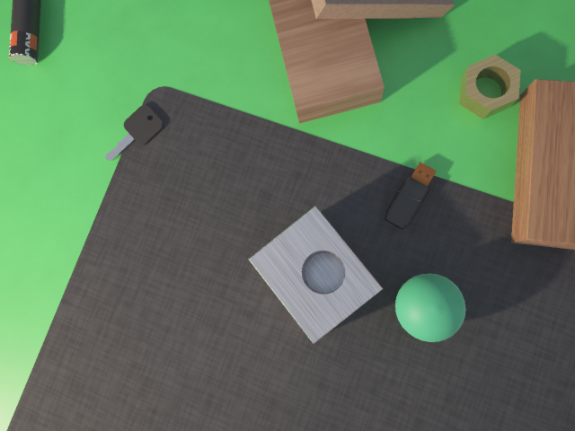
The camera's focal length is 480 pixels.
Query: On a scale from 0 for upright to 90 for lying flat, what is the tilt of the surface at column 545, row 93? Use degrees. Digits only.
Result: 90
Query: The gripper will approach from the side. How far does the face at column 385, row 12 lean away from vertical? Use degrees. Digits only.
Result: 0
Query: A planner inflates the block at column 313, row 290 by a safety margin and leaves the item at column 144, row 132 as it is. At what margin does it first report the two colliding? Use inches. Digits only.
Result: 5
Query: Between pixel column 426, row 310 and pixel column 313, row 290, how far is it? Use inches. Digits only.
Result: 3
